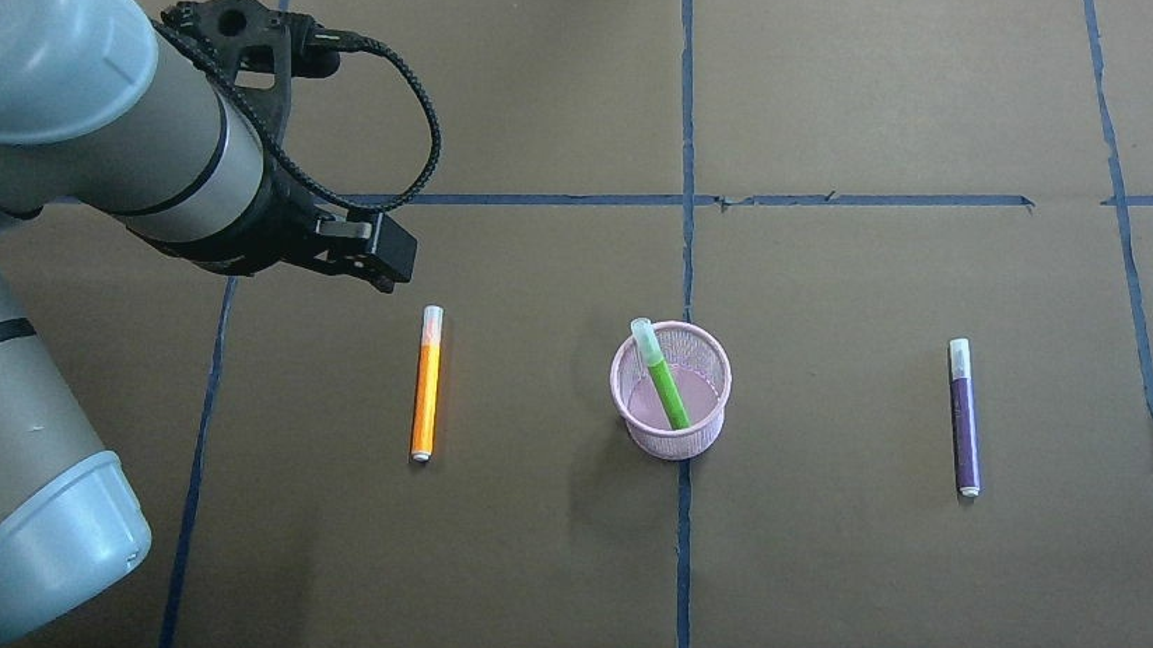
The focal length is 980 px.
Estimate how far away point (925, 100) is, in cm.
93.9
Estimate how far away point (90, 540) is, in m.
0.38
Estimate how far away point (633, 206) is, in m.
0.89
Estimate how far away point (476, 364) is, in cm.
83.8
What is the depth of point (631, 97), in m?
0.94
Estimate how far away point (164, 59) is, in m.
0.39
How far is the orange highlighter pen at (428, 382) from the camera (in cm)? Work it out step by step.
True span ≈ 13.7 cm
Endpoints: (420, 461), (436, 304)
Apparent span = √((436 - 420)² + (461 - 304)²) = 158 px
Distance from the camera = focal length · true span / apparent span = 980 · 13.7 / 158 = 85.0 cm
